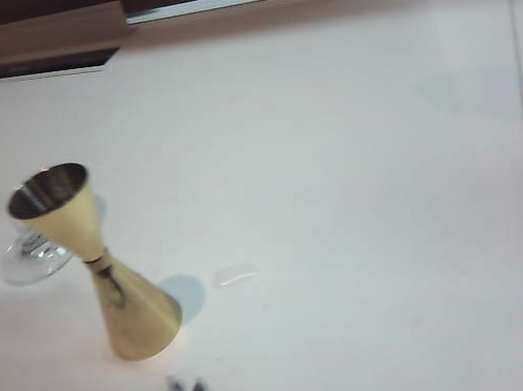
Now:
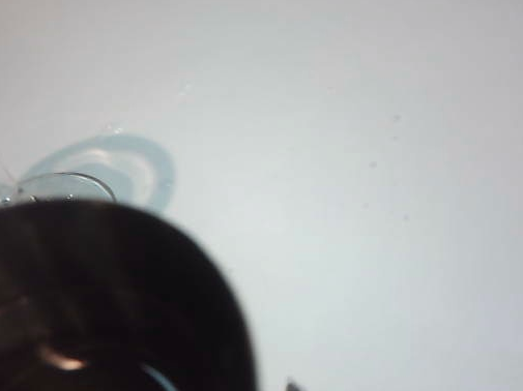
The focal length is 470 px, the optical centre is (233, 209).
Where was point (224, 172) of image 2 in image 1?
[130, 195]
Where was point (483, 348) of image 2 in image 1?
[243, 224]
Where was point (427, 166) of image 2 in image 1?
[224, 164]
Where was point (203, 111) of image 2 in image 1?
[115, 171]
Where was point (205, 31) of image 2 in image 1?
[110, 131]
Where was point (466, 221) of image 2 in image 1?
[240, 181]
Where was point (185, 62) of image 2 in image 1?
[101, 150]
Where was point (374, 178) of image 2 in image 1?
[201, 176]
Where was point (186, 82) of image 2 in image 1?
[104, 160]
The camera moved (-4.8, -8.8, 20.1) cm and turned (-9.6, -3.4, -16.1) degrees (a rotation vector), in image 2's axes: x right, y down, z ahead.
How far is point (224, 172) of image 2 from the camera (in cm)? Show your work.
In image 1: (130, 195)
Lens distortion: small
Without the rotation = (130, 195) rotated by (9.6, 3.4, 16.1) degrees = (176, 92)
Parallax in y = 92 - 172 = -80 px
Pixels from centre = 92 - 209 = -117 px
Depth = (focal length * move down - pixels from centre * move ahead) / parallax = (470 * (-8.8) - (-117) * 20.1) / (-80) = (-4136 - (-2351.7)) / (-80) = -1784.3 / (-80) = 22.3 cm
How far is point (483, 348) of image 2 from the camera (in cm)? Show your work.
In image 1: (243, 224)
Lens distortion: small
Without the rotation = (243, 224) rotated by (9.6, 3.4, 16.1) degrees = (277, 152)
Parallax in x = 277 - 483 = -206 px
Pixels from centre = 277 - 233 = 44 px
Depth = (focal length * move right - pixels from centre * move ahead) / parallax = (470 * (-4.8) - 44 * 20.1) / (-206) = (-2256 - 884.4) / (-206) = -3140.4 / (-206) = 15.2 cm
